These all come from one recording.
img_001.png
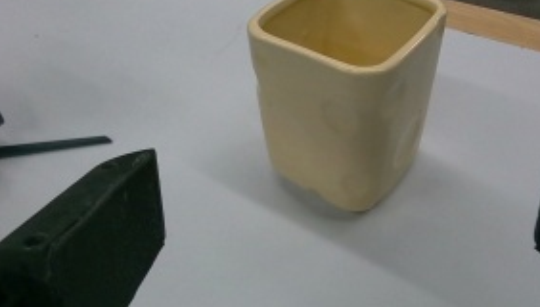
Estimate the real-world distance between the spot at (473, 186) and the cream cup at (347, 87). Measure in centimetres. ~13.1 cm
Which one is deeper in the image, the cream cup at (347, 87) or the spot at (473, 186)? the spot at (473, 186)
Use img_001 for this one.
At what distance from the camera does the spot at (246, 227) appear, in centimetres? ~25.2 cm
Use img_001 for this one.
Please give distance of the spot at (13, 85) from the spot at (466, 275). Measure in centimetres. ~38.6 cm
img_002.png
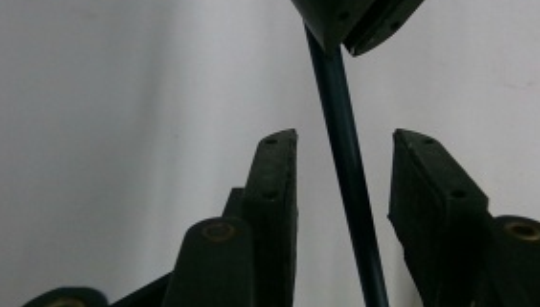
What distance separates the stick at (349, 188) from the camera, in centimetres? ~9.5 cm
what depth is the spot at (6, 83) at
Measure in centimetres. ~13.9 cm
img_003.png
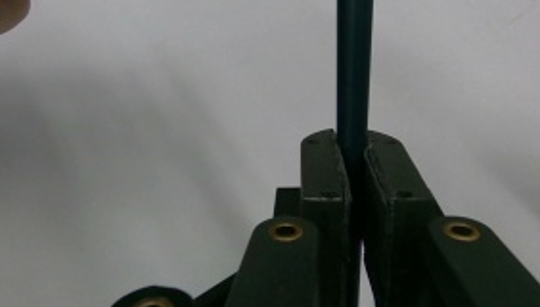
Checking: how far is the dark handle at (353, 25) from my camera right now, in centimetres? ~7.7 cm
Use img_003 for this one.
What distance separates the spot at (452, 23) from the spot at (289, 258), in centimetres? ~26.8 cm
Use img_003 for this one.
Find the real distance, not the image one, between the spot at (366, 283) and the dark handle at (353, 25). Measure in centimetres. ~12.0 cm
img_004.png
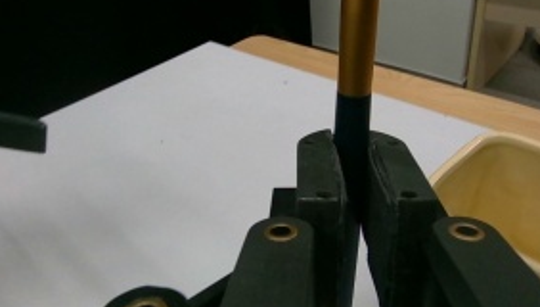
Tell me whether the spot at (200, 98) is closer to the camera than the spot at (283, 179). no
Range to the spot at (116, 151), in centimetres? ~45.5 cm
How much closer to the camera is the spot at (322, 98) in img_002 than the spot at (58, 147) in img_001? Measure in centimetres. 21.9 cm
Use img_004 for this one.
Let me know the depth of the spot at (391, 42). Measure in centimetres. ~156.0 cm
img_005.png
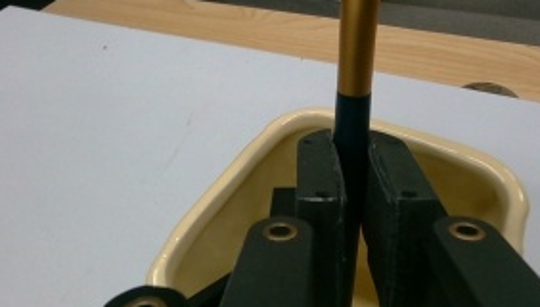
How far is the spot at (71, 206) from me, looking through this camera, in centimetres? ~28.1 cm
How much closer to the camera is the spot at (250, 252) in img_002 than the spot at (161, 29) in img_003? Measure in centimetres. 21.0 cm
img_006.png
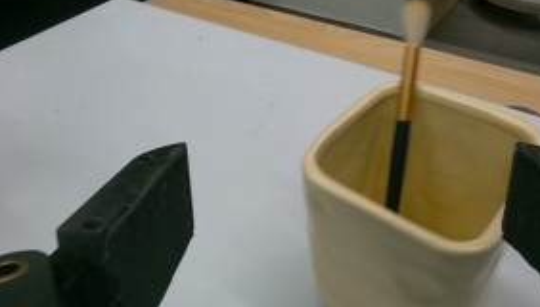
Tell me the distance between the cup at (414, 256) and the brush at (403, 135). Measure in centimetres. ~7.0 cm
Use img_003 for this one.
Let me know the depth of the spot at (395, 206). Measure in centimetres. ~7.3 cm
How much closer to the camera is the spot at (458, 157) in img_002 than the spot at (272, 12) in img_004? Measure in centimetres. 130.2 cm
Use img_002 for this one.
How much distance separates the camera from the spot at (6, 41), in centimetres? ~14.0 cm
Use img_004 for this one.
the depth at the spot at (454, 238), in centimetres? ~6.6 cm
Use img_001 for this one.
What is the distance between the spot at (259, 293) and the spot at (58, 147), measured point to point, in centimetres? ~19.2 cm
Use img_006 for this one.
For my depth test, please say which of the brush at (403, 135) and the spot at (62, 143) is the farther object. the spot at (62, 143)
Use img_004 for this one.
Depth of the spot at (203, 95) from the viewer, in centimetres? ~52.8 cm
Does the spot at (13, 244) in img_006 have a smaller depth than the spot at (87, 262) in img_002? no
